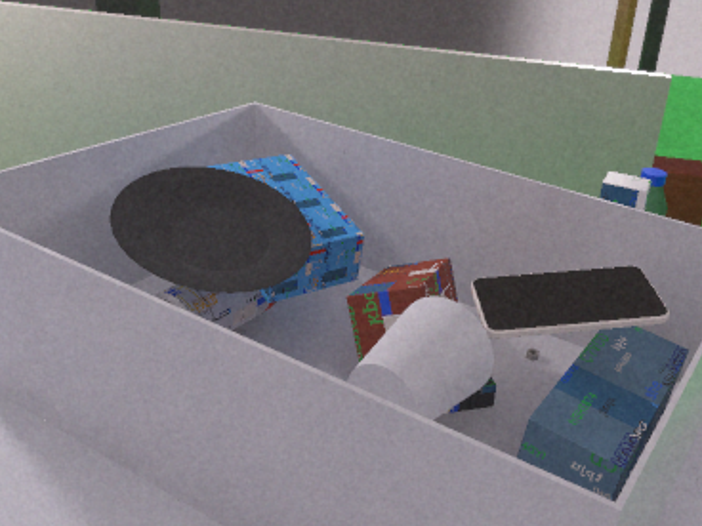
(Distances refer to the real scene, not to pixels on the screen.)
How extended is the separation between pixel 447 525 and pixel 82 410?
1.093ft

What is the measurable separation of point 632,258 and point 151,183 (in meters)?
0.464

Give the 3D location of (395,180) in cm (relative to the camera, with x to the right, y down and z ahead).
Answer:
(5.1, -9.4, 88.1)

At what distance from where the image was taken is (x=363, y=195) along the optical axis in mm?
917

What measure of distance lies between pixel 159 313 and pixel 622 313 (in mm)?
357

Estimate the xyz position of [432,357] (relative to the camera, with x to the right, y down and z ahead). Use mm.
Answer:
(61, 70, 577)

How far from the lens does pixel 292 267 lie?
0.706 m

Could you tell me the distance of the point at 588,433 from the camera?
56.9 cm

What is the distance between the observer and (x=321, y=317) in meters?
0.849

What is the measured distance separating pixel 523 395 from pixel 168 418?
1.087ft

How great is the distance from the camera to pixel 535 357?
78.4cm

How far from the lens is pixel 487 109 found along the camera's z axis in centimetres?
127.1

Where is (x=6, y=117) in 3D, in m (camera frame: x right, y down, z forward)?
(-0.593, -0.255, 1.433)

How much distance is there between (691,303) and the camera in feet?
2.366

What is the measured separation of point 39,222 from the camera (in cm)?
77.7

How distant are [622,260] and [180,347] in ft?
1.438

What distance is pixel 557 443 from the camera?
1.866ft
